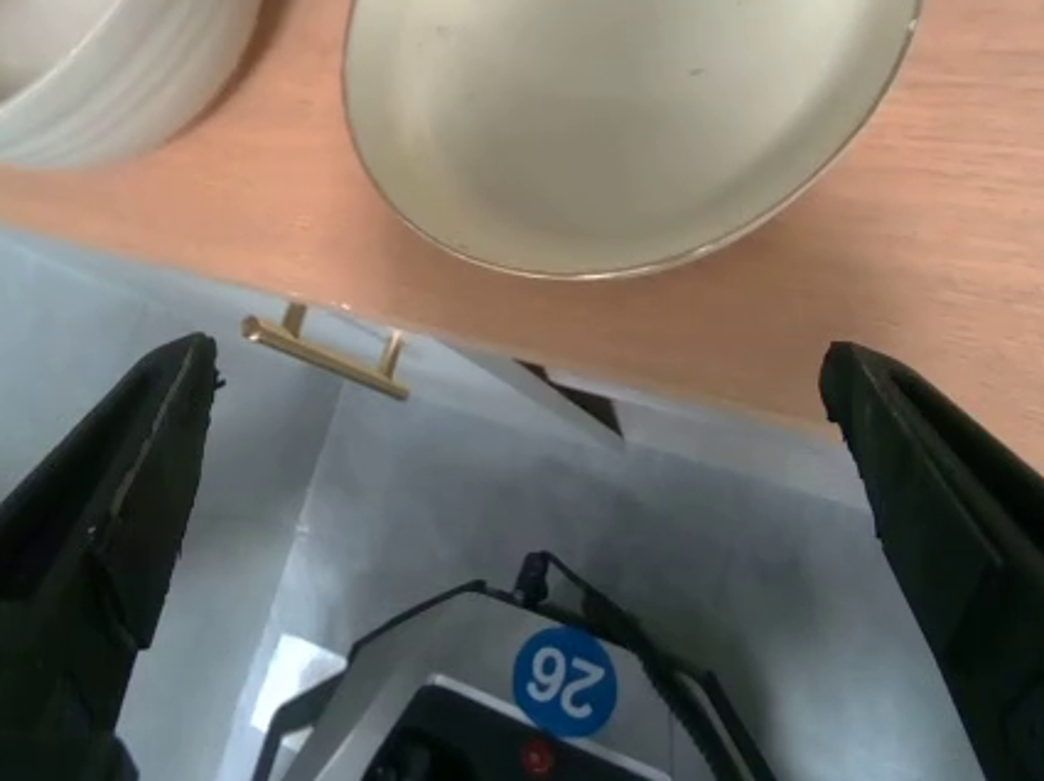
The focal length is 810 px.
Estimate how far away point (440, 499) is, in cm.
102.3
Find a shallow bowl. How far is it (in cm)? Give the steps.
Location: (630, 89)
Edges: (347, 110), (873, 110)
Size in the image = 873 - 347 = 526 px
Real size ≈ 13.1 cm
Distance = focal length · real size / size in the image = 810 · 13.1 / 526 = 20.2 cm
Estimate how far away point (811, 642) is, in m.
0.850
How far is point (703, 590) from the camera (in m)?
0.898
